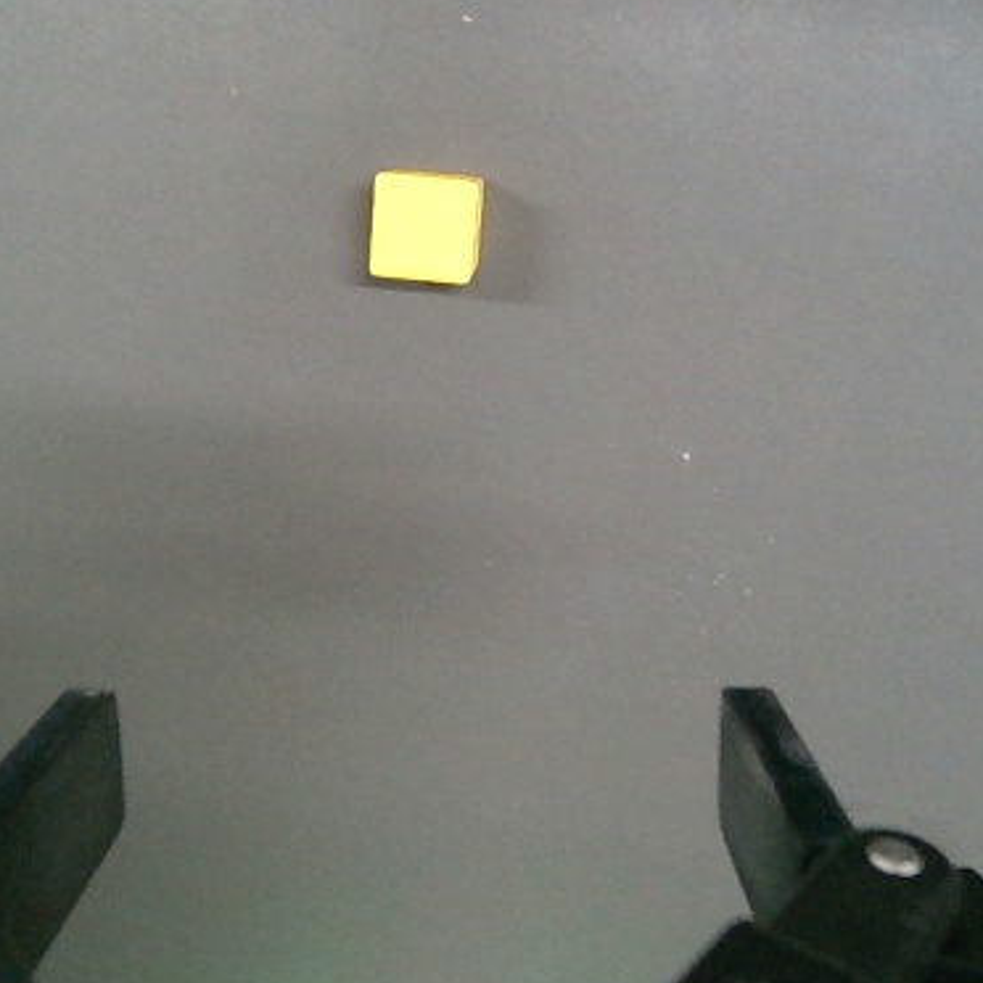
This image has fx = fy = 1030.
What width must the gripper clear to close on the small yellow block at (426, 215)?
about 51 millimeters
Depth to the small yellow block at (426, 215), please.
about 491 millimeters
